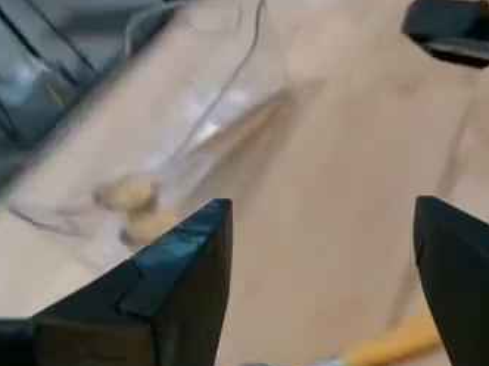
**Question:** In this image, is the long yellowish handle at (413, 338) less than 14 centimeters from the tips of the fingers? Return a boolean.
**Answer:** False

